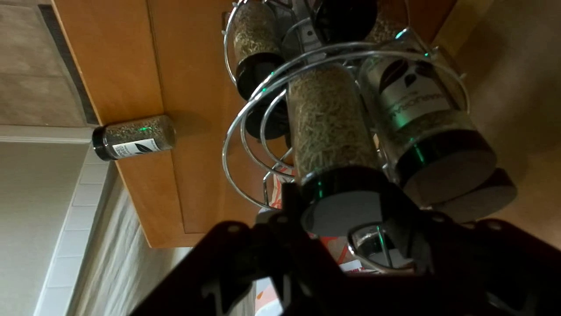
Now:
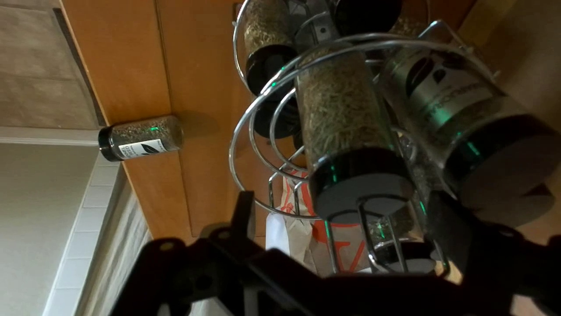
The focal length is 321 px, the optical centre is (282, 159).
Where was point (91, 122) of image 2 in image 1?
[79, 120]
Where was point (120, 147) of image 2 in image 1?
[114, 147]
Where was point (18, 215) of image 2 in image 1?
[6, 214]
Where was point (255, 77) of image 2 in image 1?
[245, 82]
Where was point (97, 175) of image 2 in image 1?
[86, 173]
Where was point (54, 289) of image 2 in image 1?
[45, 287]
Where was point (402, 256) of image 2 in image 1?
[384, 245]
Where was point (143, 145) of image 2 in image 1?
[136, 145]
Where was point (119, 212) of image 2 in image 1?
[110, 210]
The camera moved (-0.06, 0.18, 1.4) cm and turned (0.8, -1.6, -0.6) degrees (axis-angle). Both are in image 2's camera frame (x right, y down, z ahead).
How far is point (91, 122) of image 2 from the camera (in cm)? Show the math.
Same point in image 1: (79, 120)
Lens distortion: small
Corrected for the turn = (79, 120) rotated by (-0.8, 1.6, 0.6) degrees = (92, 123)
Parallax in x = 92 - 91 = 1 px, too small to triangulate
Depth ≈ 164.3 cm
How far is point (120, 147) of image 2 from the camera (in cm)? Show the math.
Same point in image 1: (114, 147)
Lens distortion: small
Corrected for the turn = (114, 147) rotated by (-0.8, 1.6, 0.6) degrees = (125, 150)
Parallax in x = 125 - 120 = 5 px, too small to triangulate
Depth ≈ 39.1 cm
